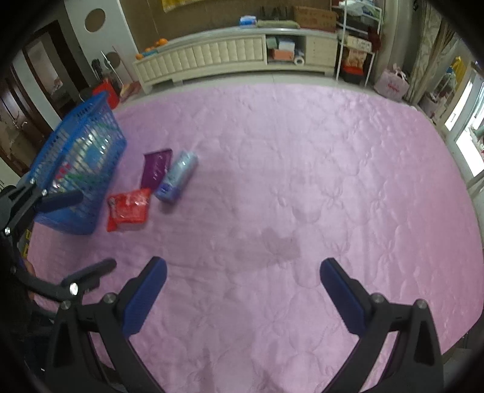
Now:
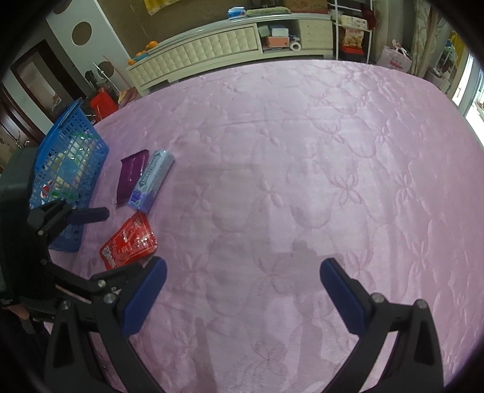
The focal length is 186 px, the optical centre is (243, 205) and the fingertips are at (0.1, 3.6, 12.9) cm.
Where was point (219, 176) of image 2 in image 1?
[237, 179]
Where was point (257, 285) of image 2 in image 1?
[266, 261]
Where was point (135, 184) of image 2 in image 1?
[163, 178]
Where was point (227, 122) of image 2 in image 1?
[243, 135]
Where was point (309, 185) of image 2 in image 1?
[306, 192]
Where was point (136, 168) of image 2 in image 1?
[161, 164]
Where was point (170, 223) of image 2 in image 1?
[195, 212]
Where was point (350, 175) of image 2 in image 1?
[336, 188]
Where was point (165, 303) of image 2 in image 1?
[188, 277]
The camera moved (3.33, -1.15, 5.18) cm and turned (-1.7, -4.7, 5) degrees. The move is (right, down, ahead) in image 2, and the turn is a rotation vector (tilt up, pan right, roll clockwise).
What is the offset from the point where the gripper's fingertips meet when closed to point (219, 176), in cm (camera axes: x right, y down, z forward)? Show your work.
In image 1: (237, 179)
Lens distortion: small
Corrected for the turn = (237, 179) rotated by (1.7, 4.7, -5) degrees = (250, 173)
Shift in x = 250 - 219 = 31 px
Pixels from centre = 250 - 243 = 7 px
Depth = (focal length * move right - pixels from centre * move ahead) / shift = (186 * 3.33 - 7 * 5.18) / 31 = (619.38 - 36.26) / 31 = 583.12 / 31 = 18.8 cm
Right of the camera = (x - centre x) * depth / focal length = (219 - 243) * 18.8 / 186 = -2.4 cm
Down from the camera = (y - centre y) * depth / focal length = (176 - 205) * 18.8 / 186 = -2.9 cm
Offset = (right, down, depth) - fingertips = (-2.4, -2.9, 18.8) - (0.1, 3.6, 12.9) = (-2.5, -6.5, 5.9) cm
If I closed now, would that point be between the fingertips? no
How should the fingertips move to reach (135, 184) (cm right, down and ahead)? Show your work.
In image 1: (163, 178)
Lens distortion: too large to triangulate
Depth by eye: about 20.7 cm
Right of the camera: about -13.7 cm
Down from the camera: about -2.7 cm
Offset = (right, down, depth) - fingertips = (-13.7, -2.7, 20.7) - (0.1, 3.6, 12.9) = (-13.8, -6.3, 7.8) cm
If I closed now, would that point be between the fingertips? no
